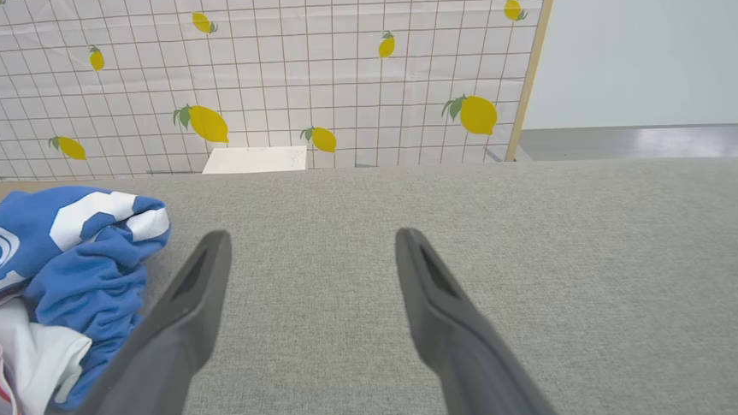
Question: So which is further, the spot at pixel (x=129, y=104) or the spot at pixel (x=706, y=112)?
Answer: The spot at pixel (x=706, y=112).

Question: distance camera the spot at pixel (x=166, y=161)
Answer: 92.6cm.

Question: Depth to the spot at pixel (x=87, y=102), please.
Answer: 82.2cm.

